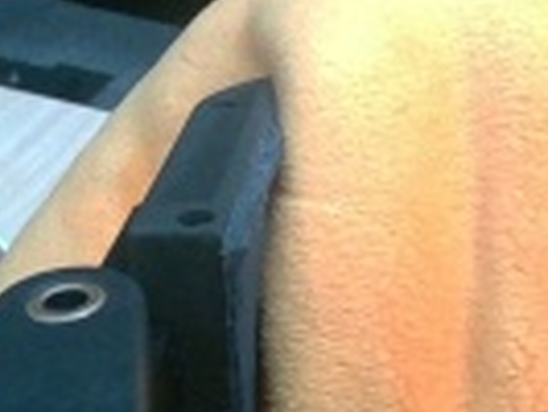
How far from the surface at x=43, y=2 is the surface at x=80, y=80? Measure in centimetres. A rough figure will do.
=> 18 centimetres
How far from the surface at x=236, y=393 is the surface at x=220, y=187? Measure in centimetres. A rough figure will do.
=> 2 centimetres
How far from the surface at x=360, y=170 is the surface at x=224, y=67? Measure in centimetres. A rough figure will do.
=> 3 centimetres
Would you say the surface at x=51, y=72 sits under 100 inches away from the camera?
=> yes
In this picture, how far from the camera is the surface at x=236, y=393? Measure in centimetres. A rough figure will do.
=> 8 centimetres
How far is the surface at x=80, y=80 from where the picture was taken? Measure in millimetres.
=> 1647 millimetres
